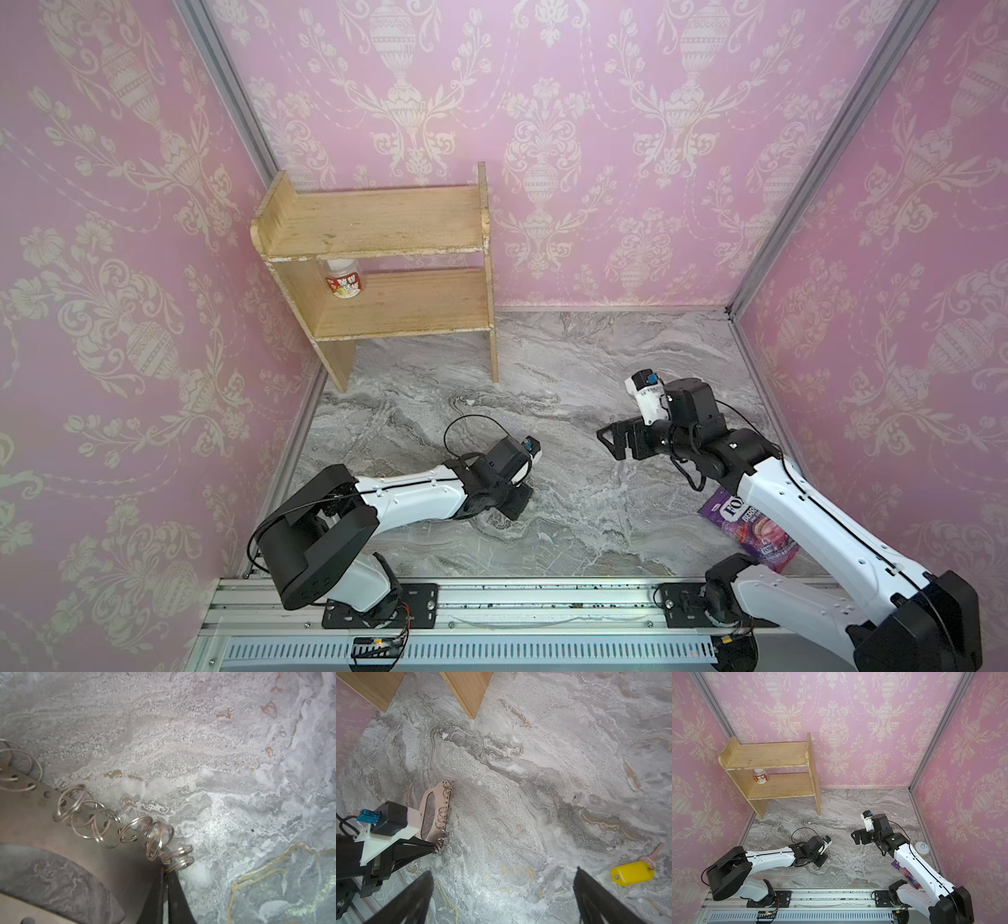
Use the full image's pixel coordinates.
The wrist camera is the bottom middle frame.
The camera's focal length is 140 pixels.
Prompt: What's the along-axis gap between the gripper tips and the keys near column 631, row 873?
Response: 6.4 centimeters

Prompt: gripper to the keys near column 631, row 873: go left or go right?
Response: right

